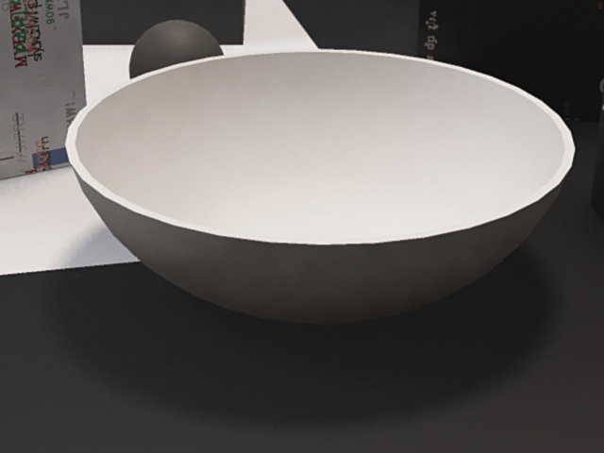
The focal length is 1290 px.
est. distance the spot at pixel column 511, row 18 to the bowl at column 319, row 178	5.2 inches.
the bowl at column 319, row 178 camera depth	19.3 inches.
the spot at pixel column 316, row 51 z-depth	19.6 inches.
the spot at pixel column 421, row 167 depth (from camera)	19.0 inches.
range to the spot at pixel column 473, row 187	18.3 inches.
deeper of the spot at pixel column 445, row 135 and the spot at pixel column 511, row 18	The spot at pixel column 511, row 18.
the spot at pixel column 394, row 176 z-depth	19.1 inches.
